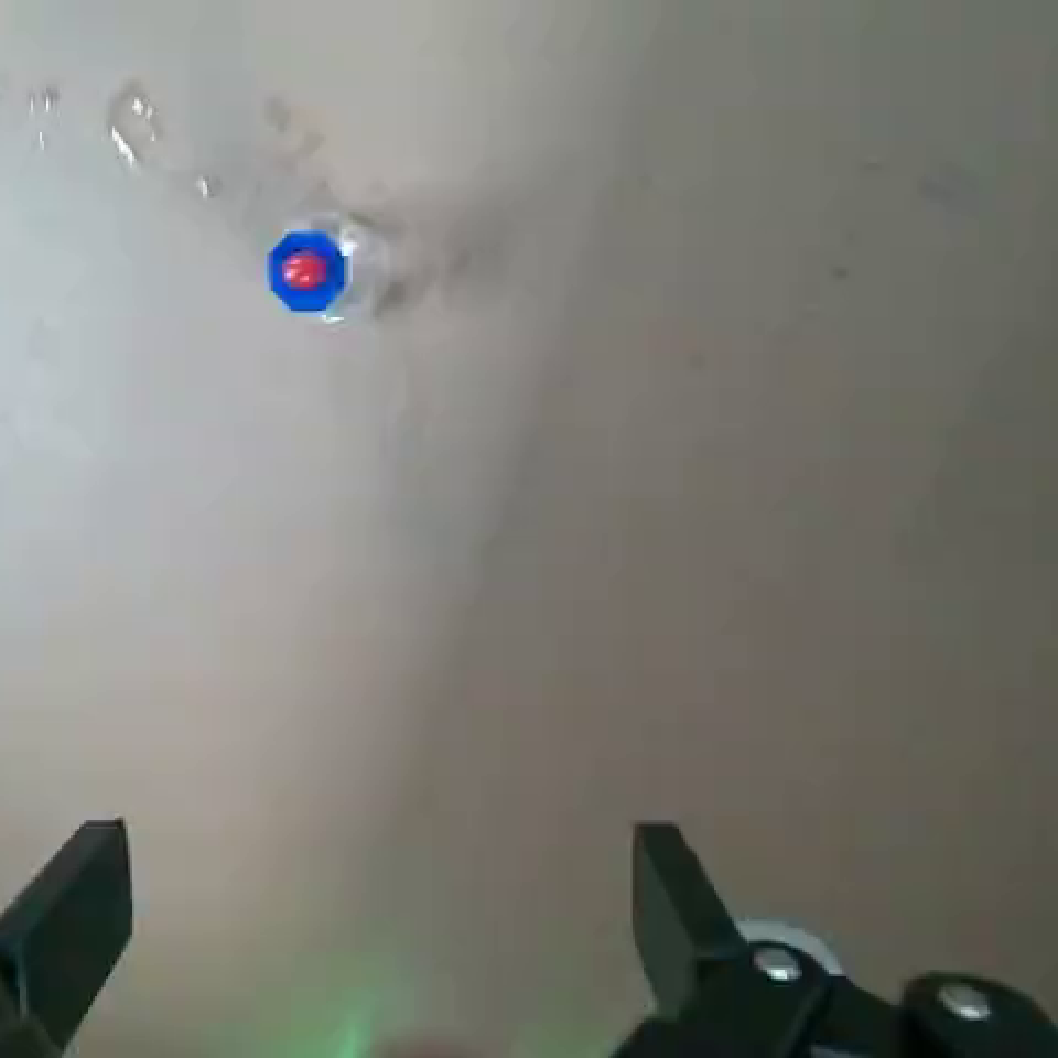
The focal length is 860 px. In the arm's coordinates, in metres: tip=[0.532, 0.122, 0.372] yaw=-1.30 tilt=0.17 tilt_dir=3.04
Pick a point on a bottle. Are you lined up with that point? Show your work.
Bottle: at (305, 270)
Where the gripper would land: (459, 459)
Offset right in the picture ~ -0.062 m
Offset up in the picture ~ 0.105 m
Picture right, in the arm's axes = (cos(yaw), sin(yaw)) = (cos(-1.30), sin(-1.30)) = (0.267, -0.964)
Picture up, in the arm's axes = (-sin(yaw), cos(yaw)) = (0.964, 0.267)
Move = offset right * picture right + offset up * picture up = -0.062 * (0.267, -0.964) + 0.105 * (0.964, 0.267) = (0.085, 0.088) m
New position = tip + move = (0.532, 0.122) + (0.085, 0.088) = (0.617, 0.210) m
Length of the move = sqrt(0.085**2 + 0.088**2) = 0.122 m
Lined up (within 0.02 m)? 0.122 >= 0.02, so no
